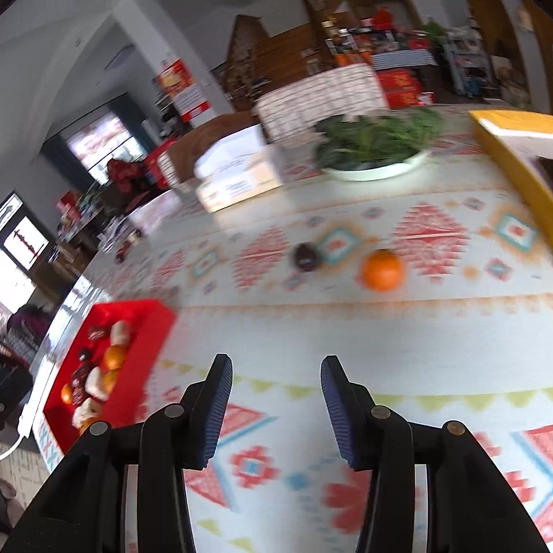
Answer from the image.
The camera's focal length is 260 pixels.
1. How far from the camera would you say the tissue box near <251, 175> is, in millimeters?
The camera is 378 mm from the tissue box near <251, 175>.
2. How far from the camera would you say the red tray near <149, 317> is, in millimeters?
The camera is 265 mm from the red tray near <149, 317>.
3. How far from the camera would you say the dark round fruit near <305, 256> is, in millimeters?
The camera is 229 mm from the dark round fruit near <305, 256>.
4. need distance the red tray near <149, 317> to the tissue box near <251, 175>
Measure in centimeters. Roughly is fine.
The distance is about 26 cm.
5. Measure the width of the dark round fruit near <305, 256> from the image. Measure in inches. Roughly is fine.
About 1 in.
